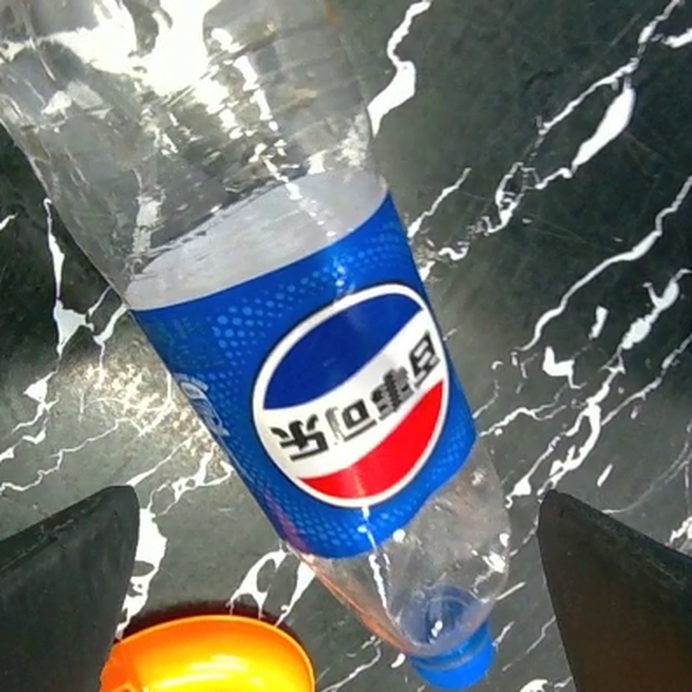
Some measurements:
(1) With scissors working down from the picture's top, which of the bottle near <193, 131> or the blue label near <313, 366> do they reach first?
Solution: the bottle
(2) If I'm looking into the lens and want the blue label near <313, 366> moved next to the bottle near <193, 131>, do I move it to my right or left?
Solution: right
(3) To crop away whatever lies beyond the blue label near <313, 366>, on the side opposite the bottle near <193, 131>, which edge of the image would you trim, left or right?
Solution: right
